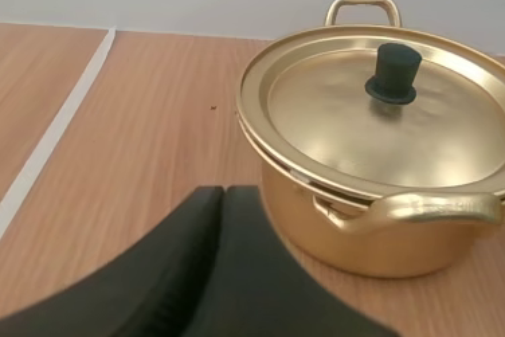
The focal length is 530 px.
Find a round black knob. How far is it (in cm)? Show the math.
Pixel: (391, 85)
Edge pixels: (386, 102), (406, 45)
Apparent span = sqrt((406 - 386)**2 + (102 - 45)**2) = 60 px
Real span ~ 3.2 cm
Depth = focal length * real span / apparent span = 530 * 3.2 / 60 = 28.3 cm
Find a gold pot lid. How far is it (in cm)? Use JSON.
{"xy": [472, 129], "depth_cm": 26.9}
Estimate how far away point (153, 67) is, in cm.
44.2
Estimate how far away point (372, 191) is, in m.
0.224
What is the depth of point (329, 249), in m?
0.262
